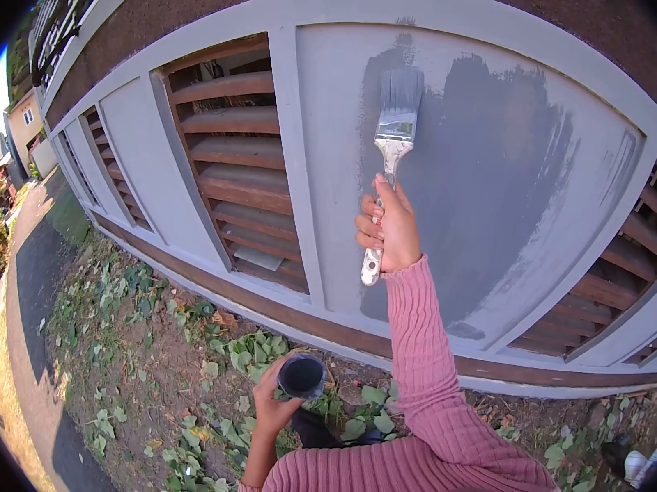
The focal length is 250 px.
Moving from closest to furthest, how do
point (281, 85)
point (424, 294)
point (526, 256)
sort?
point (424, 294)
point (281, 85)
point (526, 256)

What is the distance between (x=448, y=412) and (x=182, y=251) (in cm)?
117.8

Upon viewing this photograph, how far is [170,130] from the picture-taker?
520 mm

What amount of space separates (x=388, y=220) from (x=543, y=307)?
0.536m

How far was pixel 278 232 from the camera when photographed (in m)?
0.688

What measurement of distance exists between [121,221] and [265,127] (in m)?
1.461

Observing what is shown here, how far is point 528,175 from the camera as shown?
11.18 inches

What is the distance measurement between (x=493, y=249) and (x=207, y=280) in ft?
4.373

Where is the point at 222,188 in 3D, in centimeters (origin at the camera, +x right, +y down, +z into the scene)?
(-29.9, -16.1, 65.6)

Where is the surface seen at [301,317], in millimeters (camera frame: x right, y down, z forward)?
(-119, 310, 1055)

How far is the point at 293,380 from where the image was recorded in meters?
0.400

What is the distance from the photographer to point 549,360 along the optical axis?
0.621 metres

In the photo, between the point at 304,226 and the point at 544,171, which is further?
the point at 304,226

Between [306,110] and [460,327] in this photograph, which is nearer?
[306,110]

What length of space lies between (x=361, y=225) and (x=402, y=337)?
14.6cm

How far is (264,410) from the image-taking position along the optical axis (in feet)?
0.992

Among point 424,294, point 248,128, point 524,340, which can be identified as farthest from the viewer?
point 524,340

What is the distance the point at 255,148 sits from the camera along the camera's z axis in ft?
1.801

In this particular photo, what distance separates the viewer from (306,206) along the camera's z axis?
509mm

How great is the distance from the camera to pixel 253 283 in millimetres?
936

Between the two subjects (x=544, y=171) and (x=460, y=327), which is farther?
(x=460, y=327)

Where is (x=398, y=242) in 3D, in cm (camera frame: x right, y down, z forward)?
(7.2, -0.4, 25.4)

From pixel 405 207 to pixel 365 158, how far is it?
162mm
